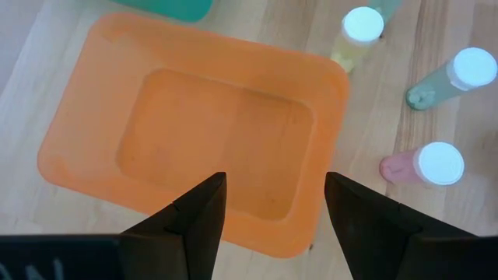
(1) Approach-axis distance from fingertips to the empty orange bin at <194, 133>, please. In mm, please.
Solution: roughly 123 mm
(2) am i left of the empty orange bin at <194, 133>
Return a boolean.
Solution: false
